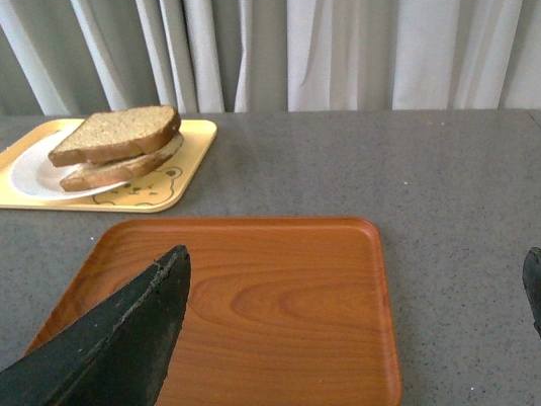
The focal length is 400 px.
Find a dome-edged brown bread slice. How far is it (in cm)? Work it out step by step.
Position in the image: (108, 137)
Edge pixels: (60, 143), (179, 127)
Size in the image = √((179 − 60)² + (143 − 127)²) = 120 px
Actual size ≈ 14.8 cm
Depth = focal length × actual size ÷ size in the image = 400 × 14.8 ÷ 120 = 49.3 cm
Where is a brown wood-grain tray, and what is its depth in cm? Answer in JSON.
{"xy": [288, 325], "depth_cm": 35.3}
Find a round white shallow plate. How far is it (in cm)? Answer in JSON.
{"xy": [34, 178], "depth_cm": 55.0}
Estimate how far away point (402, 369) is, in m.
0.322
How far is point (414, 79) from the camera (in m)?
0.661
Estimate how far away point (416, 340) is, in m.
0.342
